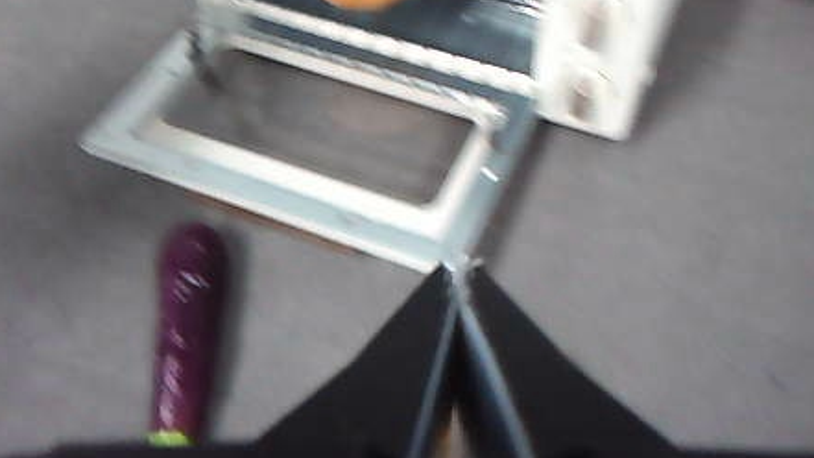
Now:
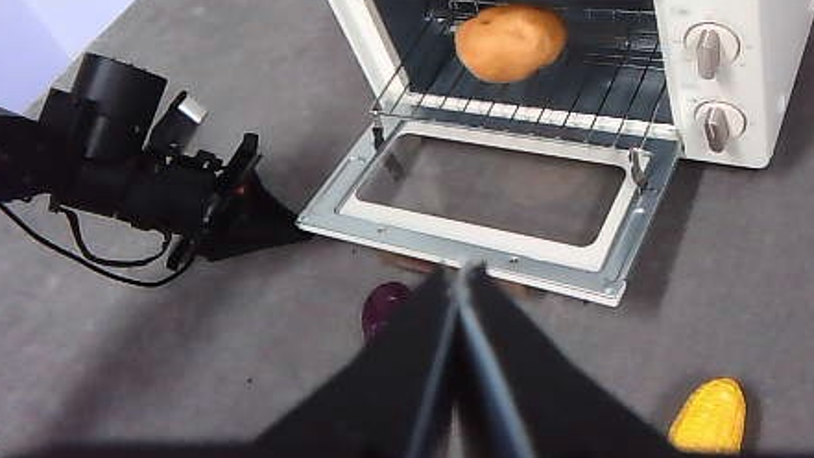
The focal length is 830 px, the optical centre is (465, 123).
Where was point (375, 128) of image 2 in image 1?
[191, 34]
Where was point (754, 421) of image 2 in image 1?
hidden
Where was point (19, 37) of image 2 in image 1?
out of view
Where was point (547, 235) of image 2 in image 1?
[383, 190]
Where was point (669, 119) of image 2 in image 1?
[530, 72]
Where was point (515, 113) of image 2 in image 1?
[361, 40]
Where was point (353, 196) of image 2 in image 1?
[155, 114]
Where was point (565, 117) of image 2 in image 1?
[417, 53]
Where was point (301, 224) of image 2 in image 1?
[89, 145]
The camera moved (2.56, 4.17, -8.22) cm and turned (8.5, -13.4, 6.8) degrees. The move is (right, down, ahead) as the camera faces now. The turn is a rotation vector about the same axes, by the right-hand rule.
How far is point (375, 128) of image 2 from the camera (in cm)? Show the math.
Match in image 1: (191, 34)
Lens distortion: small
Without the rotation = (191, 34) rotated by (-8.5, 13.4, -6.8) degrees = (394, 179)
Parallax in y = 179 - 128 = 51 px
Pixels from centre = 179 - 123 = 56 px
Depth = (focal length * move down - pixels from centre * move ahead) / parallax = (830 * 4.17 - 56 * (-8.22)) / 51 = (3461.1 - (-460.32)) / 51 = 3921.42 / 51 = 76.9 cm
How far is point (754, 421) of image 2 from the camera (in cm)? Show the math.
Match in image 1: hidden, so can't triangulate
Depth by eye ~ 53.8 cm
